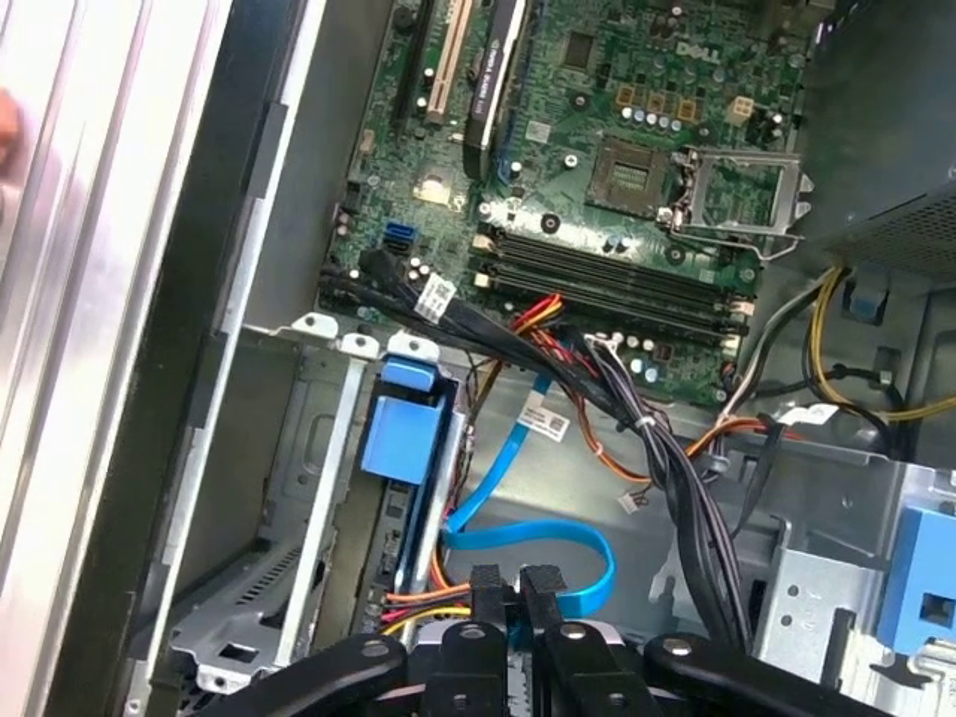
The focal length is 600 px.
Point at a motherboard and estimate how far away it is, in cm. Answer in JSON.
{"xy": [542, 138], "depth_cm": 34.6}
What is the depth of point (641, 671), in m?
0.107
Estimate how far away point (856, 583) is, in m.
0.194
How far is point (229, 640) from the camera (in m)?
0.212
